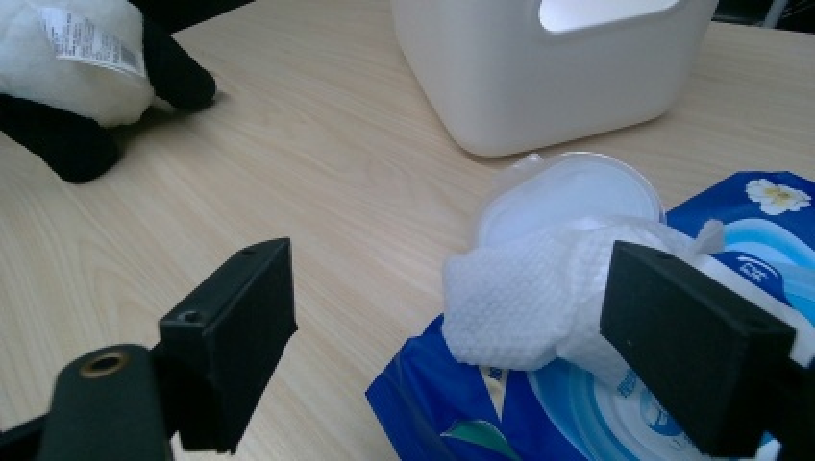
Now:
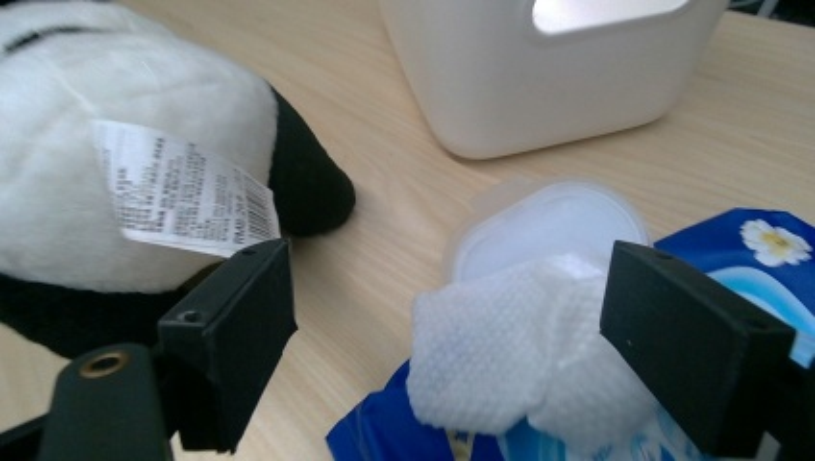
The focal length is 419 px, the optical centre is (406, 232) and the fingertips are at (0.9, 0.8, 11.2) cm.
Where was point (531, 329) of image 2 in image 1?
[554, 276]
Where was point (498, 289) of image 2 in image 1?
[522, 250]
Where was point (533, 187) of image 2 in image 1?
[547, 164]
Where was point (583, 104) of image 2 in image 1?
[590, 100]
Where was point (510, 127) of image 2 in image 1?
[522, 124]
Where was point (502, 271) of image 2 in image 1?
[524, 237]
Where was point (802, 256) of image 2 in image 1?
[803, 204]
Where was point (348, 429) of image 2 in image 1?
[388, 379]
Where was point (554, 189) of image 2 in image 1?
[567, 164]
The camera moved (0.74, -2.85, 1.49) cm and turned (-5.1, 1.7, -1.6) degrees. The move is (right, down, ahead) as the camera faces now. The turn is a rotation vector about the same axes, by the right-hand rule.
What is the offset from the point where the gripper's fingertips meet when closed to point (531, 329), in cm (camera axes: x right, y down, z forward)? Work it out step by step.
Same point in image 1: (554, 276)
Lens distortion: small
With the camera's turn undone = (554, 276) rotated by (5.1, -1.7, 1.6) degrees = (539, 242)
Disparity in y = 242 - 329 = -87 px
Pixels from centre = 242 - 232 = 10 px
Depth = (focal length * move down - pixels from centre * move ahead) / disparity = (419 * (-2.85) - 10 * 1.49) / (-87) = (-1194.15 - 14.9) / (-87) = -1209.05 / (-87) = 13.9 cm
Right of the camera = (x - centre x) * depth / focal length = (531 - 406) * 13.9 / 419 = 4.1 cm
Down from the camera = (y - centre y) * depth / focal length = (329 - 232) * 13.9 / 419 = 3.2 cm
From the fingertips = (right, down, depth) - fingertips = (4.1, 3.2, 13.9) - (0.9, 0.8, 11.2) = (3.2, 2.4, 2.7) cm
Between the fingers? no
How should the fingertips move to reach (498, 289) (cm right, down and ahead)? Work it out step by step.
Same point in image 1: (522, 250)
Lens distortion: small
With the camera's turn undone = (522, 250) rotated by (5.1, -1.7, 1.6) degrees = (509, 216)
Disparity in y = 216 - 289 = -73 px
Pixels from centre = 216 - 232 = -16 px
Depth = (focal length * move down - pixels from centre * move ahead) / disparity = (419 * (-2.85) - (-16) * 1.49) / (-73) = (-1194.15 - (-23.84)) / (-73) = -1170.31 / (-73) = 16.0 cm
Right of the camera = (x - centre x) * depth / focal length = (498 - 406) * 16.0 / 419 = 3.5 cm
Down from the camera = (y - centre y) * depth / focal length = (289 - 232) * 16.0 / 419 = 2.2 cm
From the fingertips = (right, down, depth) - fingertips = (3.5, 2.2, 16.0) - (0.9, 0.8, 11.2) = (2.6, 1.4, 4.8) cm
Between the fingers? no
